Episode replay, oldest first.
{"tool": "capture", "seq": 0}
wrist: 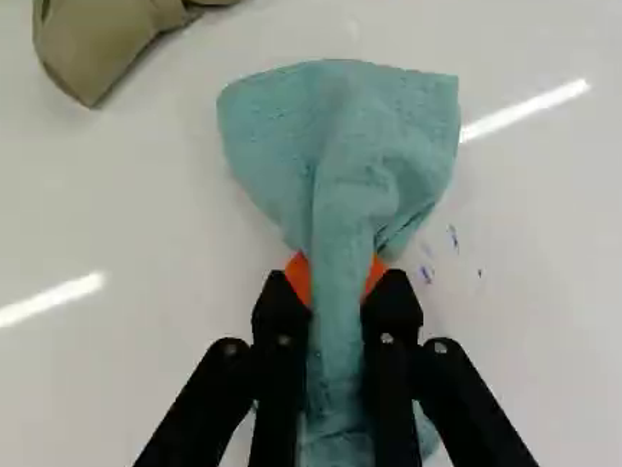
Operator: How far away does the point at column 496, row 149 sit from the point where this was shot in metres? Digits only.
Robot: 0.226
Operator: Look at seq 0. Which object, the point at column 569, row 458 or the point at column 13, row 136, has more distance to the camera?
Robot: point at column 13, row 136
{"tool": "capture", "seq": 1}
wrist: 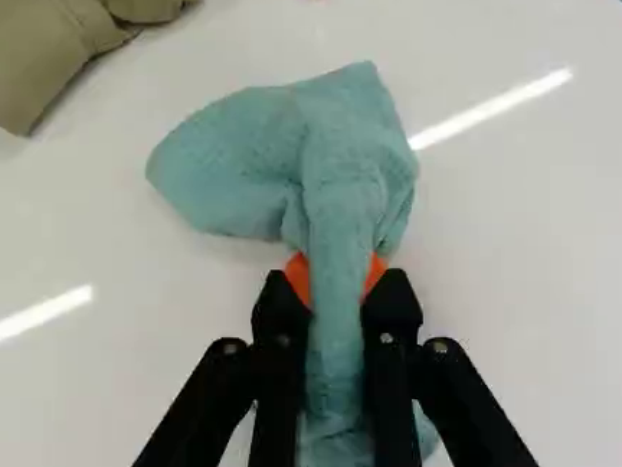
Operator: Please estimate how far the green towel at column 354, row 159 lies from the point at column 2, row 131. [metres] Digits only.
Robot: 0.272
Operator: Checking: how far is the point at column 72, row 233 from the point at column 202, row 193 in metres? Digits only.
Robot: 0.102
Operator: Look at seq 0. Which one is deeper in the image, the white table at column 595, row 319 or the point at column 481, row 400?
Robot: white table at column 595, row 319
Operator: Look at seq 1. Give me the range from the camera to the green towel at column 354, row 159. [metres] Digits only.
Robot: 0.142
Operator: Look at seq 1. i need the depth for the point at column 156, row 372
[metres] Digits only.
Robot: 0.201
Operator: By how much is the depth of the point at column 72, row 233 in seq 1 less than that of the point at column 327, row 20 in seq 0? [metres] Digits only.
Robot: 0.041
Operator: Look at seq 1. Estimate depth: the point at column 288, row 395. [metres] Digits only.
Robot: 0.110
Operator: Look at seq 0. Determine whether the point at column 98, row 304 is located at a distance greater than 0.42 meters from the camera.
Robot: no
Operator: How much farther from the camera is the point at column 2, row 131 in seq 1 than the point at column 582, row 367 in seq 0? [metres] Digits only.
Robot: 0.069
